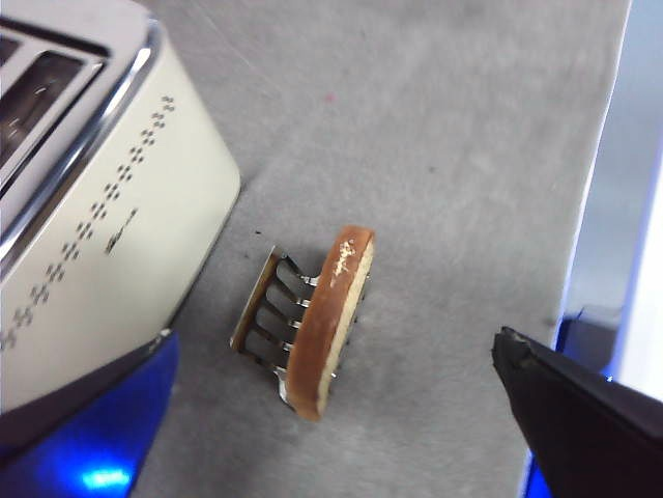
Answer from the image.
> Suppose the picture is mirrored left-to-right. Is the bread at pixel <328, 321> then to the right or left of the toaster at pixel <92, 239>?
left
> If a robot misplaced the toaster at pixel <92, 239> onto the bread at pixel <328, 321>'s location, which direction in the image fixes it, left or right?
left
